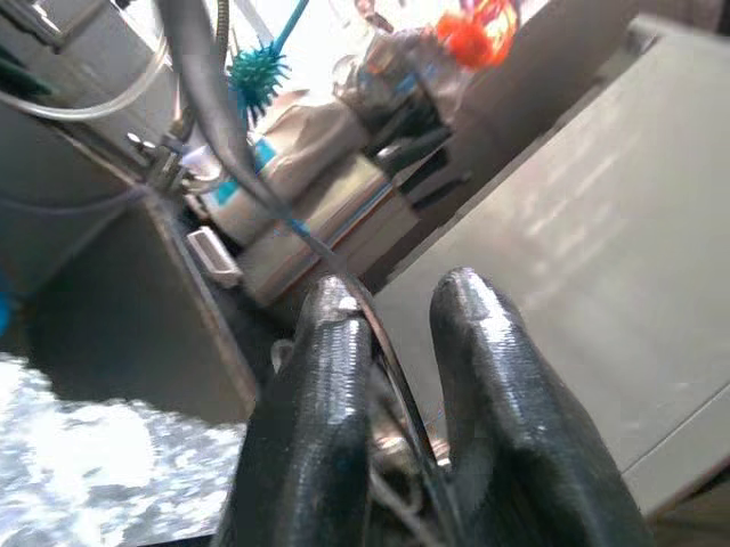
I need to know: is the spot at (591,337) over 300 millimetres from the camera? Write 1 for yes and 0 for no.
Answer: 1
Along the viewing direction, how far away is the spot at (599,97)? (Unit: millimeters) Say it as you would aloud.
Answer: Six hundred eighty-two millimetres.
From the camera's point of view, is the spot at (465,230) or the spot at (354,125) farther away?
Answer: The spot at (465,230).
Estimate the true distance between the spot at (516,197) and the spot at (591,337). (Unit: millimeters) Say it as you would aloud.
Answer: Two hundred thirty-one millimetres.
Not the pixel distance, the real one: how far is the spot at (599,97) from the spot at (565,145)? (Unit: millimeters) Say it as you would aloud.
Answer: Eighty-nine millimetres.
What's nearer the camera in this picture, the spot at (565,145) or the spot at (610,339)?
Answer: The spot at (610,339).
